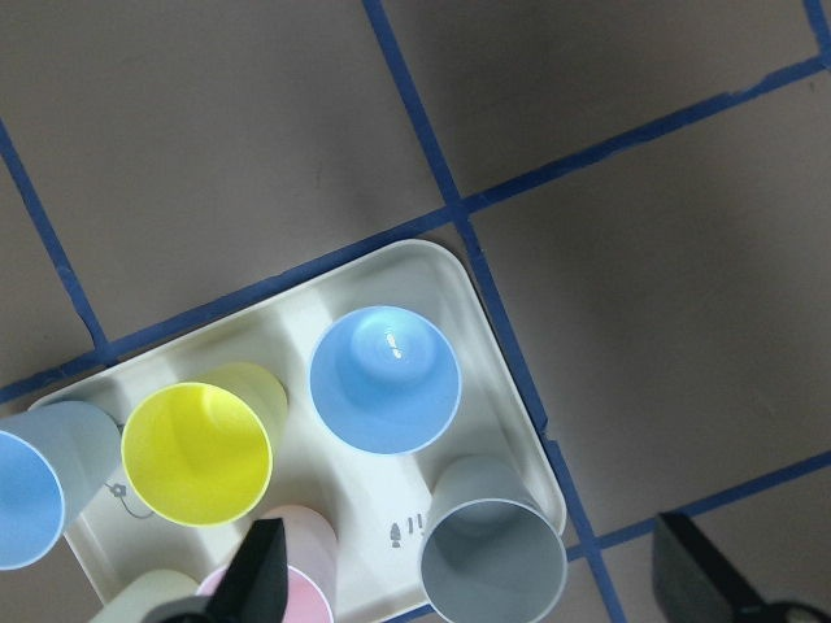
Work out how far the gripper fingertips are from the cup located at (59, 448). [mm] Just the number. 252
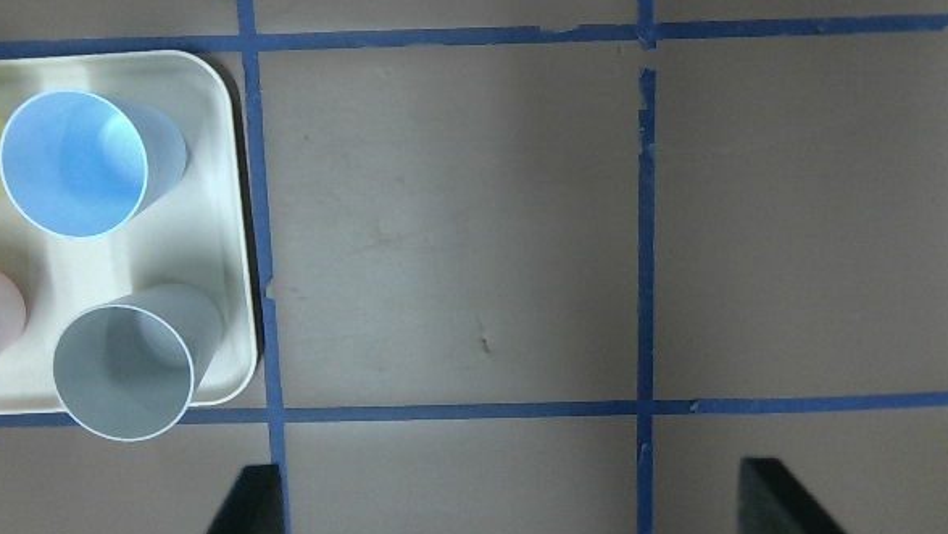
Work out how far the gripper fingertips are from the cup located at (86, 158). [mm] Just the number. 374
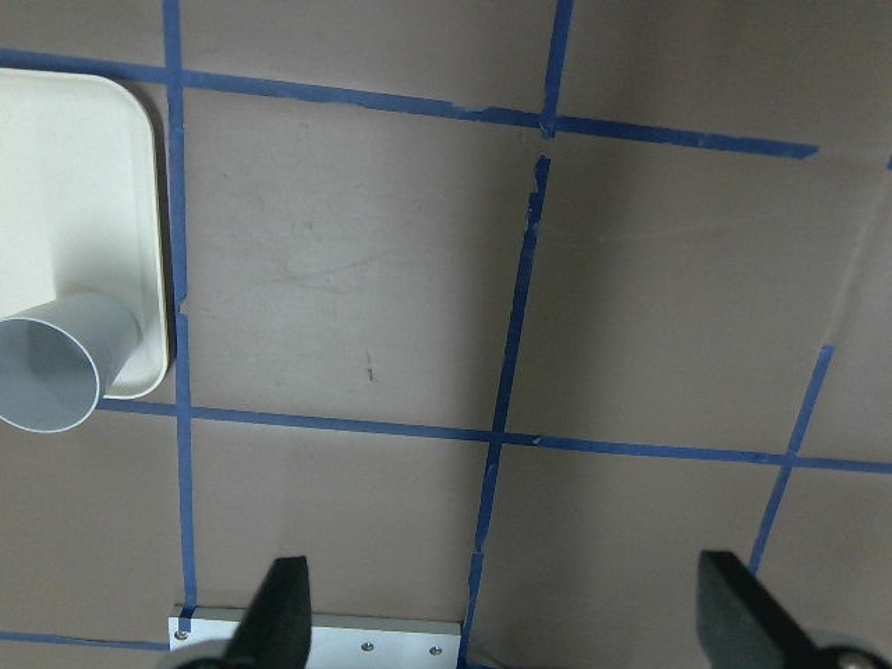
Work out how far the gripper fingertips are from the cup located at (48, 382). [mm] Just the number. 387
